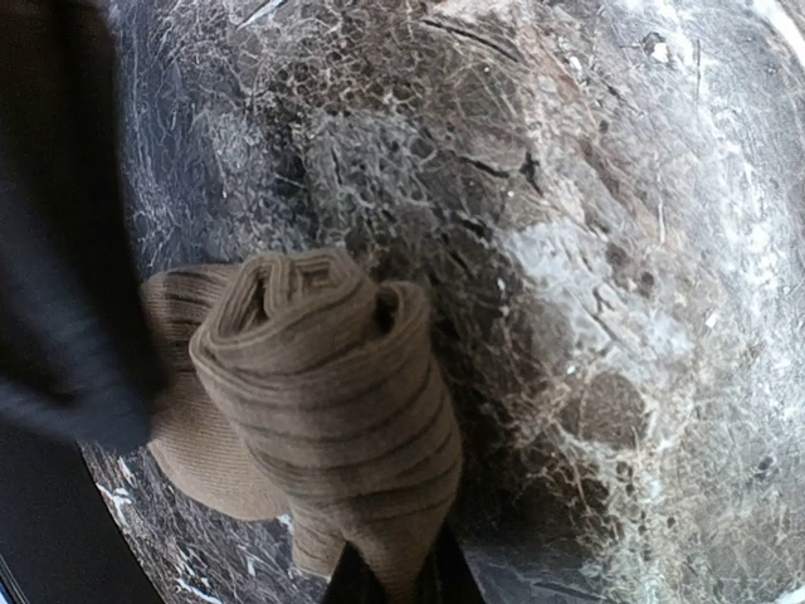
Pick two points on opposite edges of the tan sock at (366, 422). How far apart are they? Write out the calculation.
Actual size ≈ 3.8 cm
Edge pixels: (249, 450), (451, 402)
Apparent size = √((451 - 249)² + (450 - 402)²) = 208 px
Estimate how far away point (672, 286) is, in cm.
6.4
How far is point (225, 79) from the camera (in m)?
0.100
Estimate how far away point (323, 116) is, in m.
0.088
